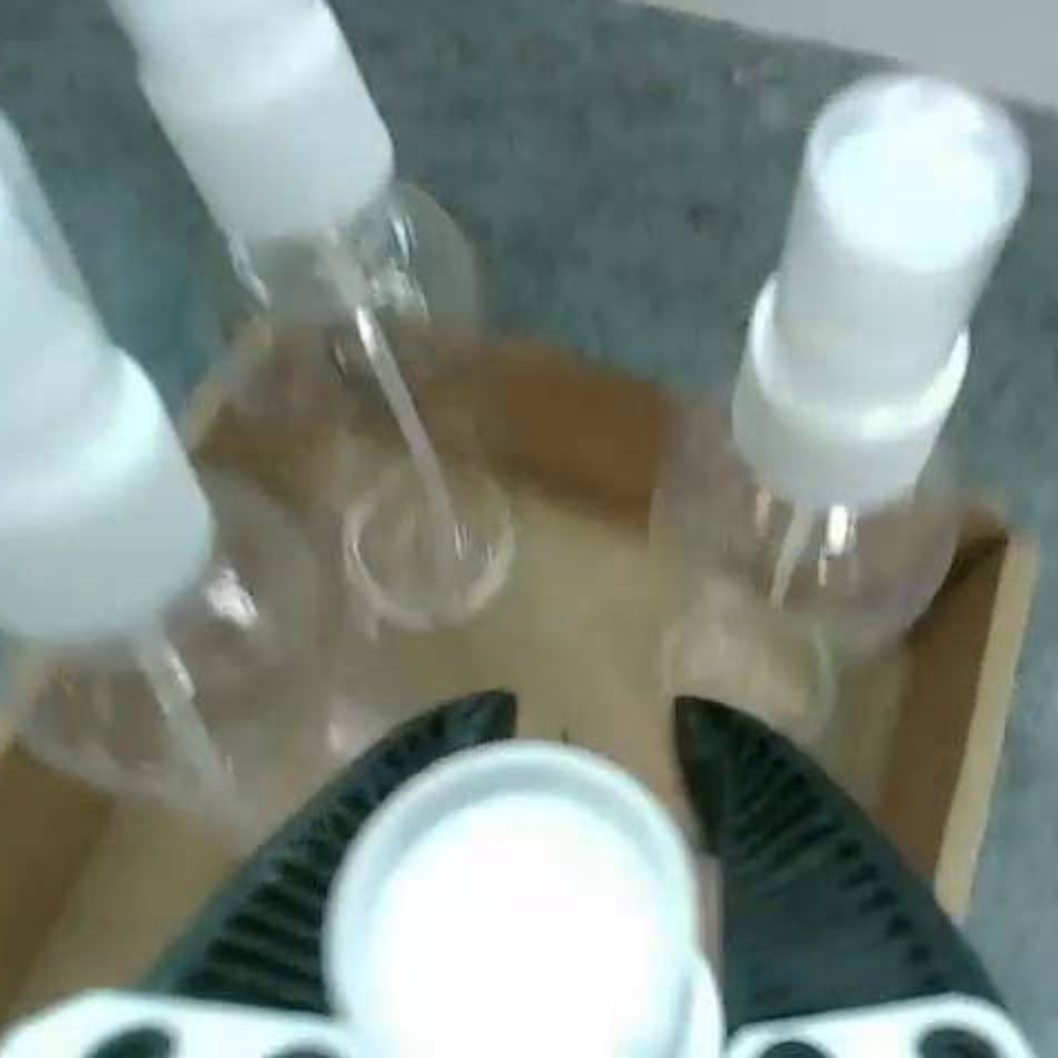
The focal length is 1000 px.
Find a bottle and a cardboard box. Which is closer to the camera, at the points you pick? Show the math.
Bottle: pixel (354, 281), depth ≈ 12.7 cm
Cardboard box: pixel (47, 890), depth ≈ 17.9 cm
Compare the depths: 12.7 < 17.9
Closer: bottle
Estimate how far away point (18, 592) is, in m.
0.089
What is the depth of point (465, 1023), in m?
0.063
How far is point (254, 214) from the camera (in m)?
0.114
